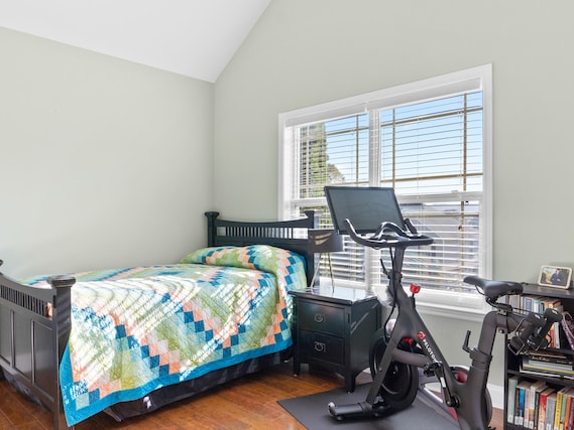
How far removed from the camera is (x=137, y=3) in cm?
342

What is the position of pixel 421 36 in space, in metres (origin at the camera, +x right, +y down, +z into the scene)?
(0.86, -1.15, 2.90)

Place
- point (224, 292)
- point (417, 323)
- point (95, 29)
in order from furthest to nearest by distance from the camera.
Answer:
point (95, 29) → point (224, 292) → point (417, 323)

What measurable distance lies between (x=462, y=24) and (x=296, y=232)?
189 cm

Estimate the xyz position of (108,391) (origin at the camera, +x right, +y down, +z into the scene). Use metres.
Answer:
(-0.89, 0.88, 2.26)

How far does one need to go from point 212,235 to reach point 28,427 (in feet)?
7.40

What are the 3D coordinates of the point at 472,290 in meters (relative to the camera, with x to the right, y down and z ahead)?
(1.13, 0.46, 2.74)

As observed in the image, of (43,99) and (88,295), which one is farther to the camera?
(43,99)

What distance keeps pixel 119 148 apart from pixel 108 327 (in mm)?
1886

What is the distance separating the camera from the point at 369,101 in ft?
10.4

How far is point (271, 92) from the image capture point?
388 cm

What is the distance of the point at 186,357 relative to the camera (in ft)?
8.55

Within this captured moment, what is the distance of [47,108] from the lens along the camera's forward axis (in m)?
3.34

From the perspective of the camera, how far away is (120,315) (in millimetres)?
2354

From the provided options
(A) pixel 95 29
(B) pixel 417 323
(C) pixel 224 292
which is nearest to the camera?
(B) pixel 417 323

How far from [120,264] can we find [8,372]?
3.83ft

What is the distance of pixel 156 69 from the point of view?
13.1ft

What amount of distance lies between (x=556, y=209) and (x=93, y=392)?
254 cm

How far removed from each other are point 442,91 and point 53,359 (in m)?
2.63

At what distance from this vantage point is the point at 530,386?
2230mm

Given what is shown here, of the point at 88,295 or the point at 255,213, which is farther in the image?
the point at 255,213

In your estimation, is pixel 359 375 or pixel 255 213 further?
pixel 255 213

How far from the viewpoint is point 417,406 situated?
8.46 ft
